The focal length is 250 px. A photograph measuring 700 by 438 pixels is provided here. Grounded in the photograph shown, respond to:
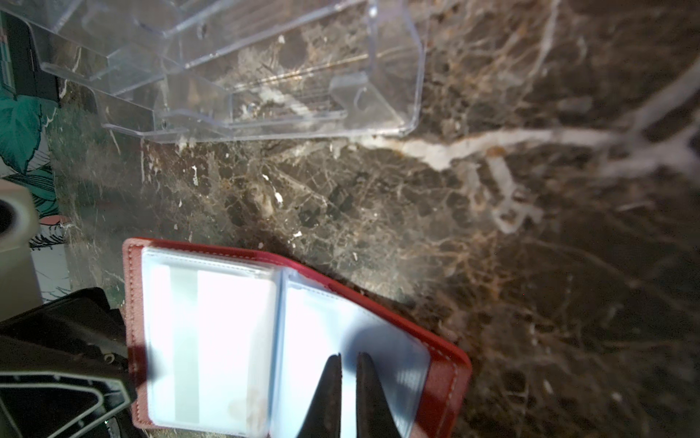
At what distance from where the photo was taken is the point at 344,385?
0.10m

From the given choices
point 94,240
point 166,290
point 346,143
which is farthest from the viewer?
point 94,240

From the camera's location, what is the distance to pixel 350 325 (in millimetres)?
97

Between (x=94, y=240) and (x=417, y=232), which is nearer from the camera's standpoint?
(x=417, y=232)

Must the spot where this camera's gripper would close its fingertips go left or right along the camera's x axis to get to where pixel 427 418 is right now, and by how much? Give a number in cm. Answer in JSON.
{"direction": "right", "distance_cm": 2.8}

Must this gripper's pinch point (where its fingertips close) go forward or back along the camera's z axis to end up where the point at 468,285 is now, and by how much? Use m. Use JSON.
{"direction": "back", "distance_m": 0.018}

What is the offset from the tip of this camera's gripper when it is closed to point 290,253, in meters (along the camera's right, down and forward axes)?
(-0.028, -0.038, 0.025)

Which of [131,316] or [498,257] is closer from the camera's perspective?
[498,257]

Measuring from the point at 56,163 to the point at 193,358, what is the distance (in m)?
0.52

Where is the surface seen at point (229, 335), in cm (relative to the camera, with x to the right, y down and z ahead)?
(-5.6, 4.9, 11.6)

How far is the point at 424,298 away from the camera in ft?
0.28

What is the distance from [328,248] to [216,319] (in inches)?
2.49

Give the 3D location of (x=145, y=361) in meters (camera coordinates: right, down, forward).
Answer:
(-0.104, 0.065, 0.126)

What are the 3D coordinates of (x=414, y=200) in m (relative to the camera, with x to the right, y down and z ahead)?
(0.023, -0.008, 0.083)

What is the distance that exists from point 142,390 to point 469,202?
17.7 cm

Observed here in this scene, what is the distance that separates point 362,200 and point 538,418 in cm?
8.2

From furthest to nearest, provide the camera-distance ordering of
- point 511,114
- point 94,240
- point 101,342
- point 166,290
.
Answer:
point 94,240 > point 101,342 > point 166,290 > point 511,114

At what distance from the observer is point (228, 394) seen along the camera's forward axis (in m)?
0.12

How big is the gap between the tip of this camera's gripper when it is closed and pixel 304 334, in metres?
0.03

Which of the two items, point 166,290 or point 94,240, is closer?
point 166,290

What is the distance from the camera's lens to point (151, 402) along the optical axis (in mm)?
130

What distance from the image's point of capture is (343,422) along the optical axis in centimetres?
9.9

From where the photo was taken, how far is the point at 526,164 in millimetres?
65

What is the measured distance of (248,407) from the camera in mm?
124

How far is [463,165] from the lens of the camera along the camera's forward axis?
74 mm

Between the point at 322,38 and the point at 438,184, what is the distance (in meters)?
0.07

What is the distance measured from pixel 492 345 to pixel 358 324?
0.149ft
